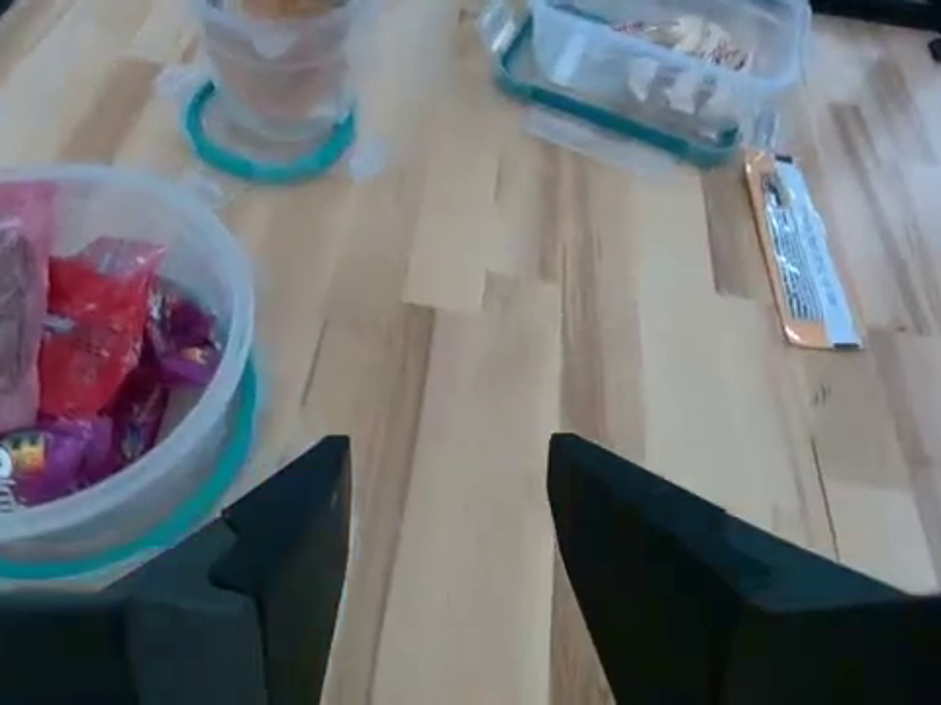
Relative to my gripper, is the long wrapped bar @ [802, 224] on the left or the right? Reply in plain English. To line up with the long wrapped bar @ [802, 224], the gripper must shift right.
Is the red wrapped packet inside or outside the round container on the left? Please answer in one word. Inside
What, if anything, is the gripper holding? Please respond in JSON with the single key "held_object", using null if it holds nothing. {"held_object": null}
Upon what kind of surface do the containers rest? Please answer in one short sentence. They rest on a light wooden surface with a visible grain.
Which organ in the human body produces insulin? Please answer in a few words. The pancreas
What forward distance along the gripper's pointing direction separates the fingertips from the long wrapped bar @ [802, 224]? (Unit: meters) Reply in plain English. Along the gripper's pointing direction, the long wrapped bar @ [802, 224] lies ahead of the fingertips by 0.313 m.
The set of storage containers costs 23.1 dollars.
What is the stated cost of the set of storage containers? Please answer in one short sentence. The set of storage containers costs 23.1 dollars.
